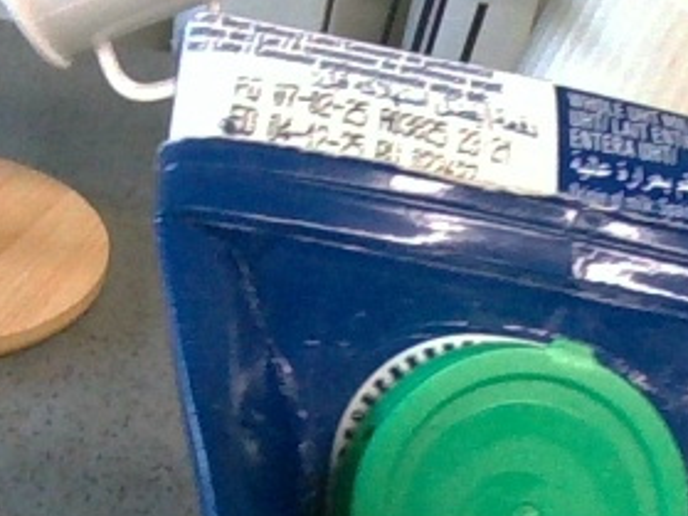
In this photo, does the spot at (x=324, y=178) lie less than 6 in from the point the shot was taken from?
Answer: yes
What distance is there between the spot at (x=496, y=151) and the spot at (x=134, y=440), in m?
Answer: Roughly 0.248 m.
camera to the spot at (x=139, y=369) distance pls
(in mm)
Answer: It's 354 mm away.
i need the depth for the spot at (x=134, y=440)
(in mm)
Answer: The spot at (x=134, y=440) sits about 323 mm away.
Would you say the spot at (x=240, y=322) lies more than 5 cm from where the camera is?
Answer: yes
